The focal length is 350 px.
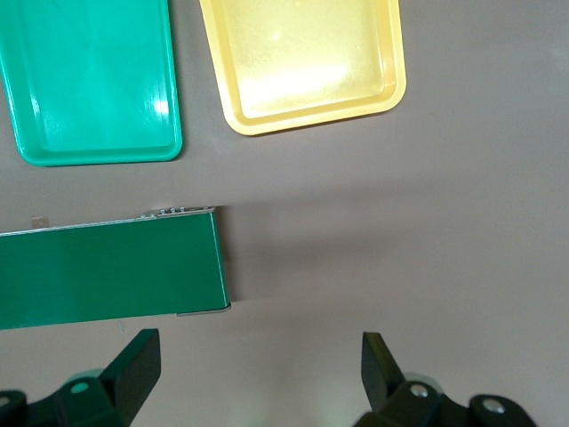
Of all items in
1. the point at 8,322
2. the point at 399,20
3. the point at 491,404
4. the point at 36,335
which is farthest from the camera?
the point at 36,335

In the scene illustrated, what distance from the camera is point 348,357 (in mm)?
612

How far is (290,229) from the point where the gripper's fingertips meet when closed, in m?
0.401

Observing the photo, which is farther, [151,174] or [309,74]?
[151,174]

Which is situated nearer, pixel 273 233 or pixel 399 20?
pixel 399 20

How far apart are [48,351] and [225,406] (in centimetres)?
33.8

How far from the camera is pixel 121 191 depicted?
554 millimetres

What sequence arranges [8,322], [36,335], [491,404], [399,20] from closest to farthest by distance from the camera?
[491,404]
[399,20]
[8,322]
[36,335]

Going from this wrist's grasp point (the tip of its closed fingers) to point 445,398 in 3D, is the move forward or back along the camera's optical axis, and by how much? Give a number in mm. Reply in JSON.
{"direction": "back", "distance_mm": 59}

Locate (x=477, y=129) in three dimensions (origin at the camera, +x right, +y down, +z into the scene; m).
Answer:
(0.293, -0.131, 0.524)

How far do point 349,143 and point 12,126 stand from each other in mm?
528

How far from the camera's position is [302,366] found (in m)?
0.618

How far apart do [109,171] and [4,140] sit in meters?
0.171

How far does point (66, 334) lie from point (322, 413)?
0.489 metres

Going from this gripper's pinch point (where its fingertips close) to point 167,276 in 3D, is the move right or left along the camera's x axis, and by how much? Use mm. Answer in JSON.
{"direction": "left", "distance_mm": 166}

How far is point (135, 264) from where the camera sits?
19.90 inches

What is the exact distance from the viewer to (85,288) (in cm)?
51.3

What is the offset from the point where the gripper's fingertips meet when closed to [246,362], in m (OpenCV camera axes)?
(-0.062, 0.206, 0.454)

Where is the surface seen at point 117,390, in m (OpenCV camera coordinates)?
(-0.056, 0.058, 0.113)

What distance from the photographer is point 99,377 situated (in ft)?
0.371

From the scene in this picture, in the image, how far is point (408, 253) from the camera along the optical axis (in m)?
0.568

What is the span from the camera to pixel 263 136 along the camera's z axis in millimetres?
531

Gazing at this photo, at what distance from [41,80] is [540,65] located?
2.453 feet

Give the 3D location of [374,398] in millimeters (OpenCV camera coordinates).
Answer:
(33, 68, 127)

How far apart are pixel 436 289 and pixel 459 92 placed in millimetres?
319

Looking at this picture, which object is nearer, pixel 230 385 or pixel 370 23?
pixel 370 23

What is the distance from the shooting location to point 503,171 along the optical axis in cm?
53.7
